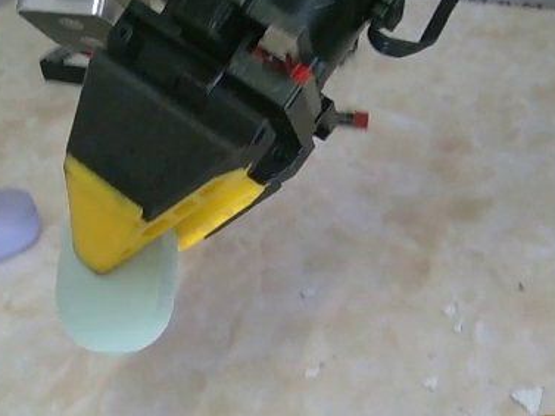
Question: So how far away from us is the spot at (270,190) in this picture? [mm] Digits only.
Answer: 233

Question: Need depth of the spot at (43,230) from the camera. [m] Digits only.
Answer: 0.36

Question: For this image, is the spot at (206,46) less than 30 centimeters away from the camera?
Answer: Yes.

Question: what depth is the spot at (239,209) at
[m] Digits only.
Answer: 0.23

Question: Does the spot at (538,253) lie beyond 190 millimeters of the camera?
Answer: Yes.

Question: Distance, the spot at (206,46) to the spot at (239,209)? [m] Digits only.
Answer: 0.08

